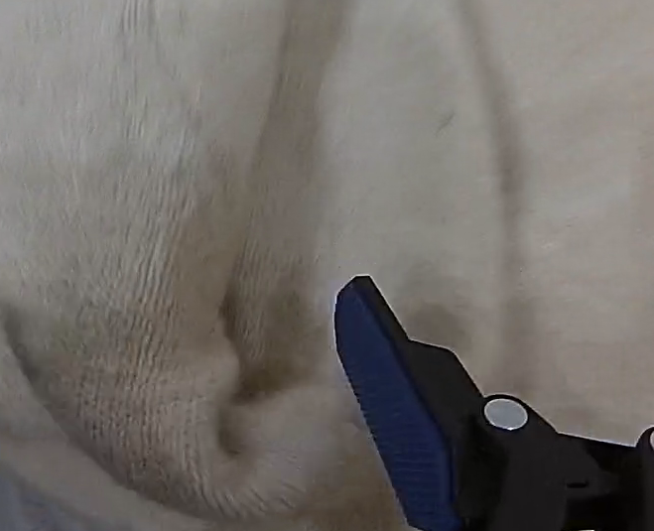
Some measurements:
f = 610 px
depth of point 520,170
(Unit: inches) Leave out the unit.

7.7

depth of point 544,157
(Unit: inches) Leave out the unit.

7.7

depth of point 290,103
(Unit: inches) Leave out the unit.

7.6

depth of point 591,395
(Unit: inches) Leave out the unit.

6.9

